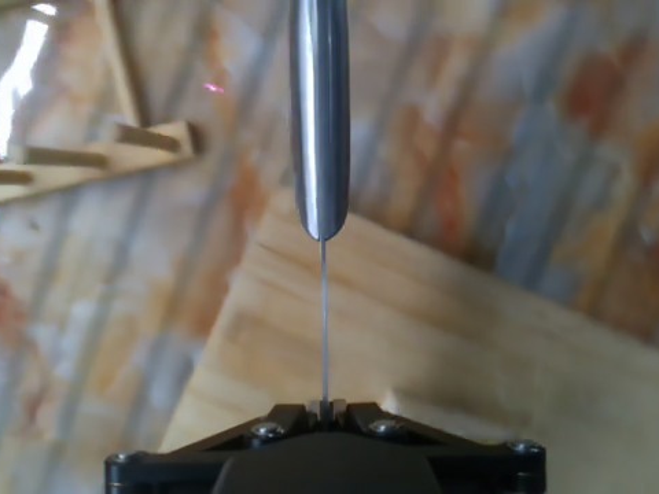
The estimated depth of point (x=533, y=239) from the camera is 370 millimetres.
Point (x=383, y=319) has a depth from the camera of 363 millimetres.
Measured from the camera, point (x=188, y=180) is 376 millimetres away.
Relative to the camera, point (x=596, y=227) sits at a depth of 368 millimetres.
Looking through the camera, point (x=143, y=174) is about 377 millimetres away.
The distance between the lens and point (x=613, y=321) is 374 millimetres.
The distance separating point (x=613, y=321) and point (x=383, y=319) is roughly 139 millimetres.
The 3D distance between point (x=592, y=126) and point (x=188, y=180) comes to 241 millimetres.
